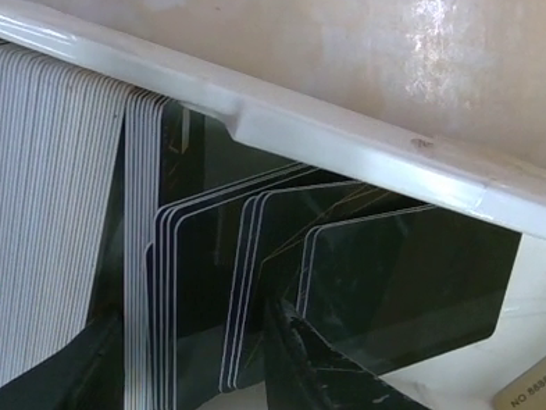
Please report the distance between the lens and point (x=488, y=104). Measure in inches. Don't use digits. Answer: seven inches
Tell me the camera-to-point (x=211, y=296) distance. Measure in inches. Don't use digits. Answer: five inches
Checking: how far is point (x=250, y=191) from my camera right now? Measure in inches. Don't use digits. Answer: five inches
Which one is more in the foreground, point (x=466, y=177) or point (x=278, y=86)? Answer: point (x=466, y=177)
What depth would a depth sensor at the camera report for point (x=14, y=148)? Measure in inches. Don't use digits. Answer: four inches
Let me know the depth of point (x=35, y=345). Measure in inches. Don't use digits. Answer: five inches
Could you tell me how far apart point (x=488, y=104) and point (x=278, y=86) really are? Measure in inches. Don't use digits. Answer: three inches
